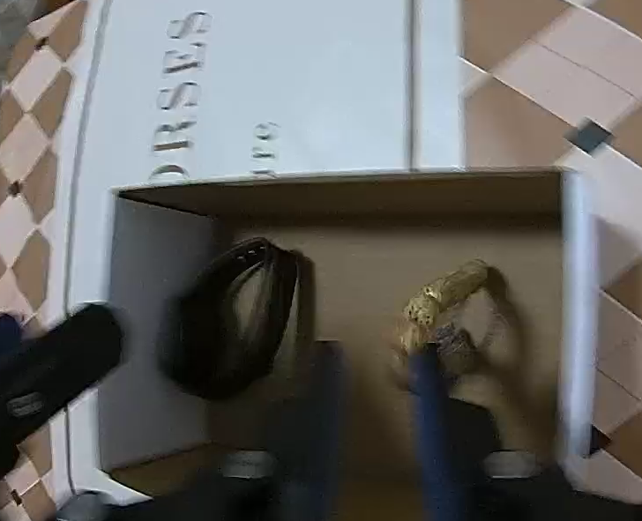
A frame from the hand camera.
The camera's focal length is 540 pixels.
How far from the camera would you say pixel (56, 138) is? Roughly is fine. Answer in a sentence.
Its depth is about 35 centimetres.
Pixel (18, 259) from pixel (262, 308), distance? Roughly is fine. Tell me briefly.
23 centimetres or so.
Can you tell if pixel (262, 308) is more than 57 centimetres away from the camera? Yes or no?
no
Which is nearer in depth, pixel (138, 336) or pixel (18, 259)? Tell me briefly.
Looks like pixel (138, 336).
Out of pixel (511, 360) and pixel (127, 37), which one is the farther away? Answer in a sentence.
Pixel (127, 37) is more distant.
